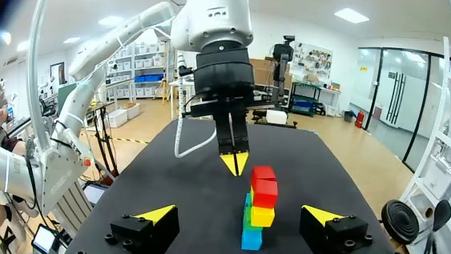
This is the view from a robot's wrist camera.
Operator: 20 millimetres: is the red cube located at [264, 188] wider than that? Write 1 for yes and 0 for no.
Robot: 1
Operator: How far is the red cube located at [264, 188] located from the yellow cube located at [262, 216]? No need to be exact. Reply in plain English.
Robot: Around 42 millimetres, point to point.
